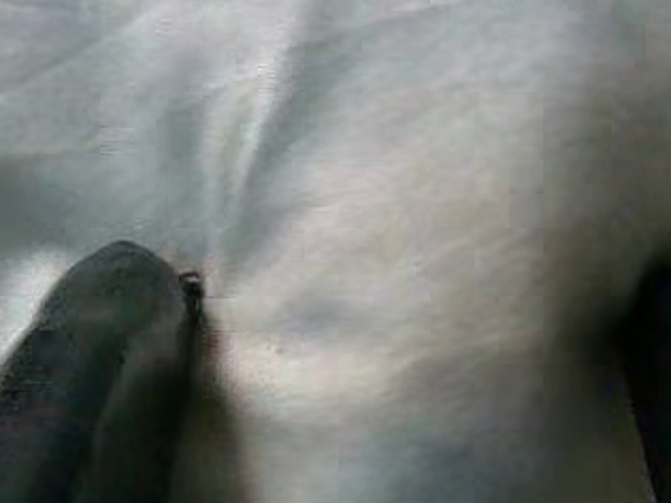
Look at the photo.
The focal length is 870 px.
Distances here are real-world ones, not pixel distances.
how far between point (33, 92) and point (137, 248) 2.1 cm
Could you tell me how far apart point (346, 455) and point (86, 5) really are? 5.4 cm
What distance is point (346, 455) from the camera at? 8.4 cm
Distance of point (488, 188) from the lens? 8.0 cm
